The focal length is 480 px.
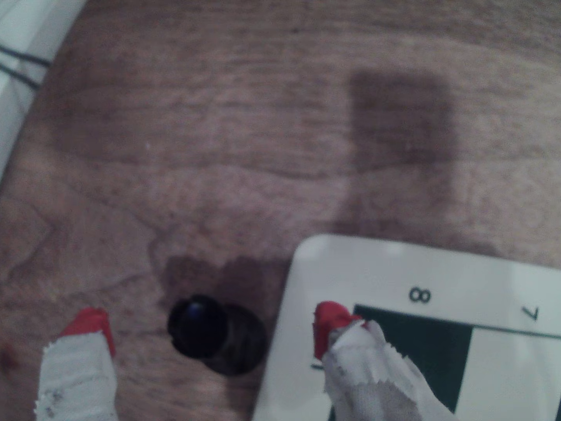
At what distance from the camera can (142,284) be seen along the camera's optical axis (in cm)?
15.0

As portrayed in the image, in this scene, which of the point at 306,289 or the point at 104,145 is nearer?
the point at 306,289

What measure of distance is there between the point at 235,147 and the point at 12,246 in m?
0.097

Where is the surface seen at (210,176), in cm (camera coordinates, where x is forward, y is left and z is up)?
(15.9, 2.3, 1.1)

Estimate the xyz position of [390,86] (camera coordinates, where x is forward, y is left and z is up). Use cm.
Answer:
(16.0, -3.9, 4.4)

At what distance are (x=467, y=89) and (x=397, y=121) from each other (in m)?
0.031

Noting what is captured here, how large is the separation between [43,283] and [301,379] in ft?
0.324

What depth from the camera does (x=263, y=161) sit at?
15.8cm

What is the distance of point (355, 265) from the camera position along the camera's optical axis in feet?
0.464

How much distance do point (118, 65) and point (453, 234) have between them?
14.5 centimetres

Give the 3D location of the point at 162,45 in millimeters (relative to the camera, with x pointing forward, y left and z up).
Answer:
(182, 48, 68)

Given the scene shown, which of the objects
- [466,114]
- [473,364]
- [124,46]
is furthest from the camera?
[124,46]

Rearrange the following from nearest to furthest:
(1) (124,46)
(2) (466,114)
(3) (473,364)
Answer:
(3) (473,364), (2) (466,114), (1) (124,46)

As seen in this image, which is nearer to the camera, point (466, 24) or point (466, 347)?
point (466, 347)

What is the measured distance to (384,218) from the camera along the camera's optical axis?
0.477 ft

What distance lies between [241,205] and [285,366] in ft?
0.173

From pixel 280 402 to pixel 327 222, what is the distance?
0.186ft

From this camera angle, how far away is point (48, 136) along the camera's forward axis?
0.177 metres

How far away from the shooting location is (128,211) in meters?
0.160

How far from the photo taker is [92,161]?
0.169m

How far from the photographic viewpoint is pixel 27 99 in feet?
0.699

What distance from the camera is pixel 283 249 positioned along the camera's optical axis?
147 mm

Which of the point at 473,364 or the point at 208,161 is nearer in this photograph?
the point at 473,364
